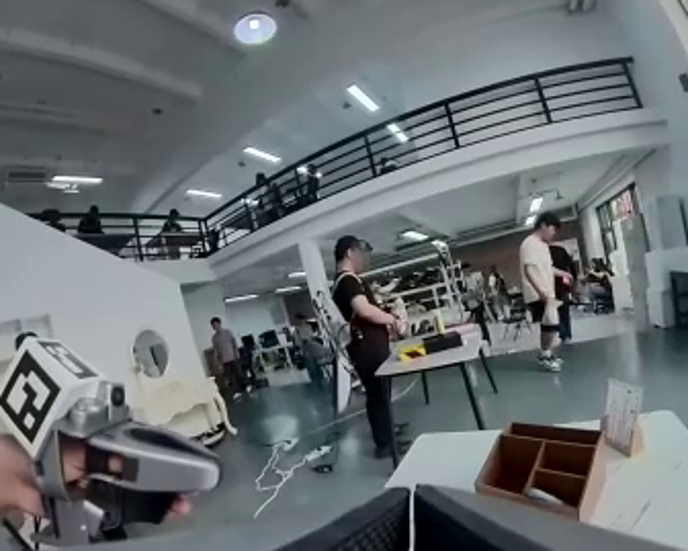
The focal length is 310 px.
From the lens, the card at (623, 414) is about 1.4 feet away.
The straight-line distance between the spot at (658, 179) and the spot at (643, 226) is 2.4 feet.
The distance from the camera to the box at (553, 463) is 1.3 feet.
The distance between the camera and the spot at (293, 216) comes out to 16.5 feet.
